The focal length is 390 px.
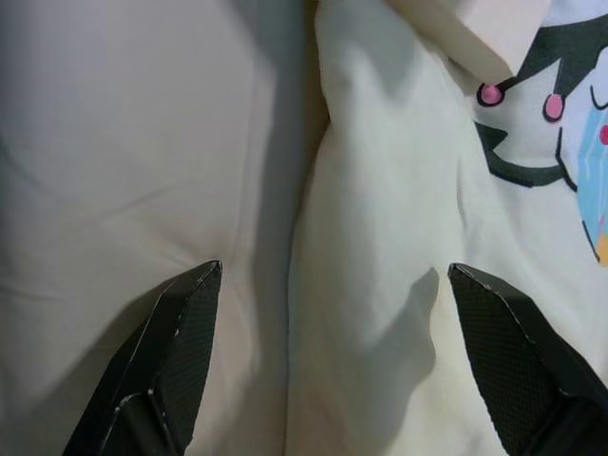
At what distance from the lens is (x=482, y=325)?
0.306 feet

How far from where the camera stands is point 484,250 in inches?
5.54

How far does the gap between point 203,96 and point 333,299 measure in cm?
6.3

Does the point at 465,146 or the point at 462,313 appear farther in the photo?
the point at 465,146

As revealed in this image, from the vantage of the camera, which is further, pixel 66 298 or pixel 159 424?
pixel 66 298

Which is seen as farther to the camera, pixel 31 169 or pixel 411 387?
pixel 411 387

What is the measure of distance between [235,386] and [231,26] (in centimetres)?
10.4

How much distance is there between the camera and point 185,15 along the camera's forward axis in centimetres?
9.4

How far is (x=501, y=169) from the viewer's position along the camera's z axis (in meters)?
0.154

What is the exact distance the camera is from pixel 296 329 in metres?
0.117

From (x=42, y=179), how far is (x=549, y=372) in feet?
0.355

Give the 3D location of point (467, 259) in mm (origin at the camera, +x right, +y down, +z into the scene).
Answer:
(57, 13, 135)

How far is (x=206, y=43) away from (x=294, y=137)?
0.035m

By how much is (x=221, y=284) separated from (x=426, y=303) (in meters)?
0.060

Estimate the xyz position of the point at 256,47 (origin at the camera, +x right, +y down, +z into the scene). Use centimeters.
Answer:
(-1.3, -4.8, 10.7)

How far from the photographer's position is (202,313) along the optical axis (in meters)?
0.088

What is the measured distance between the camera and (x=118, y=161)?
91 millimetres

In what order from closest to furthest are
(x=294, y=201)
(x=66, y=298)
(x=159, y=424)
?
(x=159, y=424) < (x=66, y=298) < (x=294, y=201)

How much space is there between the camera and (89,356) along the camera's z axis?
0.093 m

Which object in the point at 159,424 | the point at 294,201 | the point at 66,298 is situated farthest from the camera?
the point at 294,201

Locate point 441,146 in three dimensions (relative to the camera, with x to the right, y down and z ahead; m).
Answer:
(0.044, -0.025, 0.125)

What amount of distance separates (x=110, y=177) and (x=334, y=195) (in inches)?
2.15

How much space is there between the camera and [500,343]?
86mm
